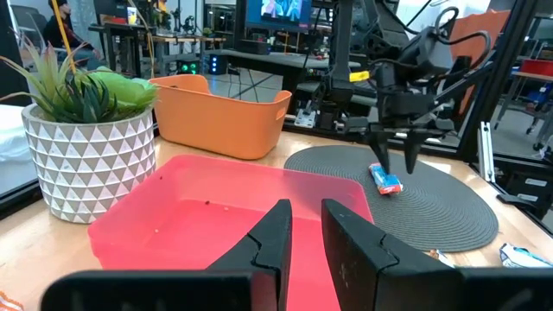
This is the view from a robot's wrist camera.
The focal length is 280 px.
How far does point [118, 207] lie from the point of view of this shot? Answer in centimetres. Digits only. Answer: 26.5
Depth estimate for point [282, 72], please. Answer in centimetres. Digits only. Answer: 123.8
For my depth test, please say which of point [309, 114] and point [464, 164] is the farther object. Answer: point [309, 114]
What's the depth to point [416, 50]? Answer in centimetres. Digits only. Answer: 43.9
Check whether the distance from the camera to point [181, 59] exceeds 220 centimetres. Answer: Yes.
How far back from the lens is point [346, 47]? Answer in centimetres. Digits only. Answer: 66.6
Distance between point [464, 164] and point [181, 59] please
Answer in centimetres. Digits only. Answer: 439.0
